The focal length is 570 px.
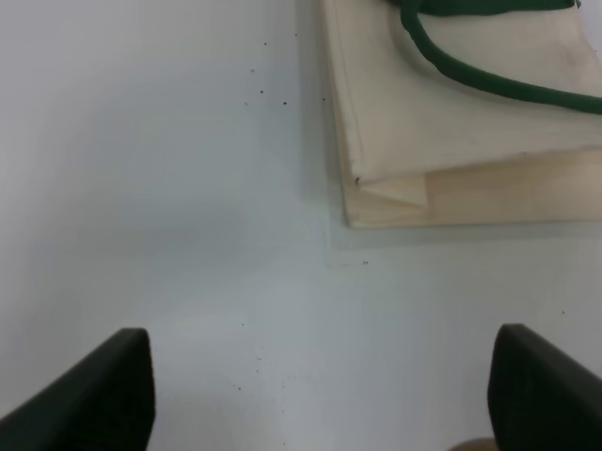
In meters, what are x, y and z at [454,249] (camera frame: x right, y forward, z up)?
(0.107, 0.412, -0.015)

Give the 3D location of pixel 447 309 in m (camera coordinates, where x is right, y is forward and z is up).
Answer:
(0.095, 0.386, -0.054)

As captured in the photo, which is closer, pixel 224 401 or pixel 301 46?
pixel 224 401

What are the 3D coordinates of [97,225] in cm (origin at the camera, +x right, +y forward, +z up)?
(-14.6, 40.1, 0.2)

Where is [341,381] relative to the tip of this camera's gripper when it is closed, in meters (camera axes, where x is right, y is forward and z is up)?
(0.019, 0.230, -0.065)

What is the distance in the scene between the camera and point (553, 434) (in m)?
0.097

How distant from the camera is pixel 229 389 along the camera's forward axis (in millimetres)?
346

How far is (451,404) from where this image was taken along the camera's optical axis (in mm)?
351

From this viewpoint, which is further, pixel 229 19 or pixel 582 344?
pixel 229 19

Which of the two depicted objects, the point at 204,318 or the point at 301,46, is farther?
the point at 301,46

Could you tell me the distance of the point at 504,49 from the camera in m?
0.481

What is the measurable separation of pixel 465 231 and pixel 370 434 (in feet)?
0.543

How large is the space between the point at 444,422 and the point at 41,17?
1.545 ft

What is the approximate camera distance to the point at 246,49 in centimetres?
50.7

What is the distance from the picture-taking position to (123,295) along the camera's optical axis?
37.5 centimetres

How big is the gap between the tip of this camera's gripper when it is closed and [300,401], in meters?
0.233

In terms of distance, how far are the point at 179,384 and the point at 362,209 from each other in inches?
6.85

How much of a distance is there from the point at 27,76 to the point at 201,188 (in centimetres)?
18.4

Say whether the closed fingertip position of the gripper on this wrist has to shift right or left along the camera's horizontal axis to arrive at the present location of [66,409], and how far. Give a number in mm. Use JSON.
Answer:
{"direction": "left", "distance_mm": 40}

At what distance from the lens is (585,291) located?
1.317ft

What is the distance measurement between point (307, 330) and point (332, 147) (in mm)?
157

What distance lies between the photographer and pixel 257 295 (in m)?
0.381

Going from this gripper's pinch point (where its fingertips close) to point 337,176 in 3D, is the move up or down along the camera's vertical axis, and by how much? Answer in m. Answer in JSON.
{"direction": "up", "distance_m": 0.071}

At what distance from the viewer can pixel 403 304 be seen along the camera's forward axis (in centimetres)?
38.5

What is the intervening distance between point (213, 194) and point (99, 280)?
0.100 m
